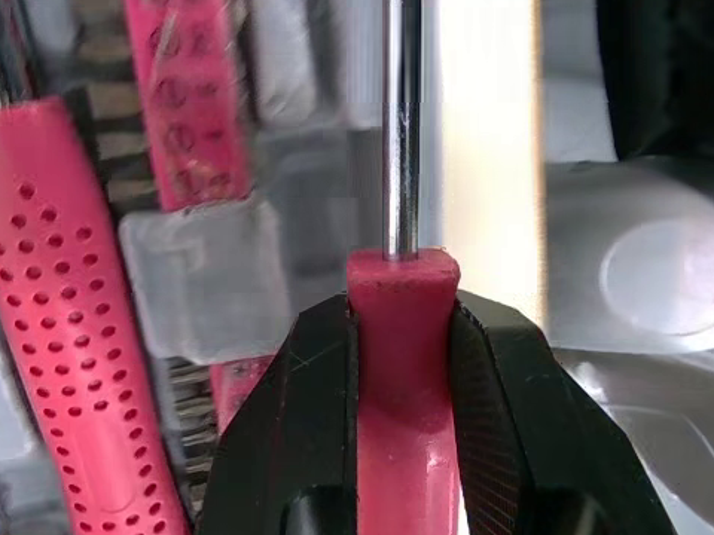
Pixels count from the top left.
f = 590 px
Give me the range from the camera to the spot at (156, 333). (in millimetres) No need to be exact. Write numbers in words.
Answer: One hundred twelve millimetres.
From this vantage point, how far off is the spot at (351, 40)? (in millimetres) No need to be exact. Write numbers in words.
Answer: One hundred eight millimetres.
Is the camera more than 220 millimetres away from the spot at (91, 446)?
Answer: Nope.
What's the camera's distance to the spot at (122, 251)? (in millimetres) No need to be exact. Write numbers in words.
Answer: One hundred seven millimetres.
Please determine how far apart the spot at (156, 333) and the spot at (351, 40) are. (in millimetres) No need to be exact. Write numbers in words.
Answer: Sixty-six millimetres.
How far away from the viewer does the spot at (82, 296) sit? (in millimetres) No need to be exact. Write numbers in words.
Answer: One hundred two millimetres.
